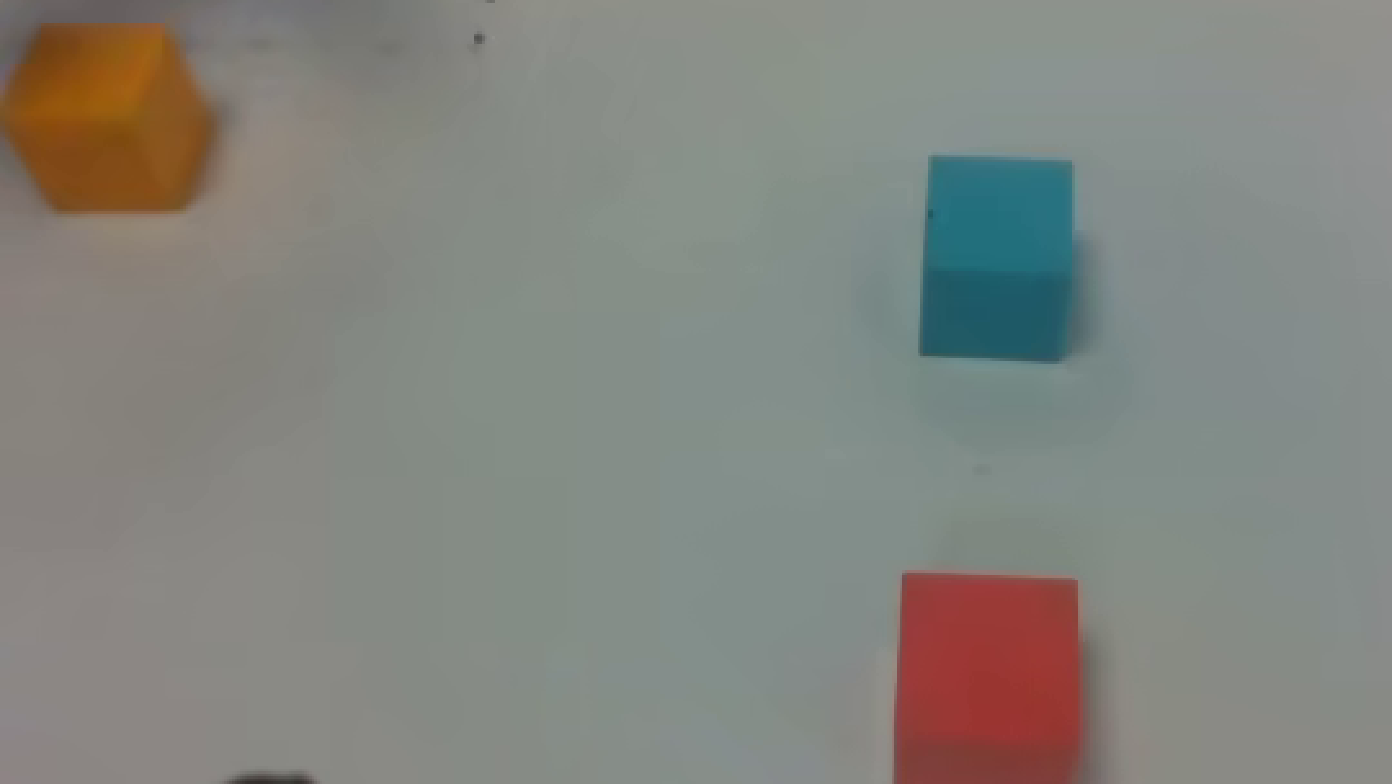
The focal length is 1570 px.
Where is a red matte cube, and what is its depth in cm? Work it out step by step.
Pixel: (988, 705)
Endpoints: (899, 687), (1081, 694)
Span in pixels = √((1081 − 899)² + (694 − 687)²) = 182 px
Real span ≈ 4.0 cm
Depth = focal length × real span / span in pixels = 1570 × 4.0 / 182 = 34.5 cm
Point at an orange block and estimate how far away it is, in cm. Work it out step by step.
Pixel: (106, 112)
Endpoints: (106, 27), (106, 210)
Span in pixels = 210 − 27 = 183 px
Real span ≈ 5.3 cm
Depth = focal length × real span / span in pixels = 1570 × 5.3 / 183 = 45.5 cm
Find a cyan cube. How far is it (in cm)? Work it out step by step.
Pixel: (998, 248)
Endpoints: (995, 356), (1003, 160)
Span in pixels = √((1003 − 995)² + (356 − 160)²) = 196 px
Real span ≈ 5.4 cm
Depth = focal length × real span / span in pixels = 1570 × 5.4 / 196 = 43.3 cm
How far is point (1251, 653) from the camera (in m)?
0.386
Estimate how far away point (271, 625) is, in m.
0.391
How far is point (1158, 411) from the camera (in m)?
0.429
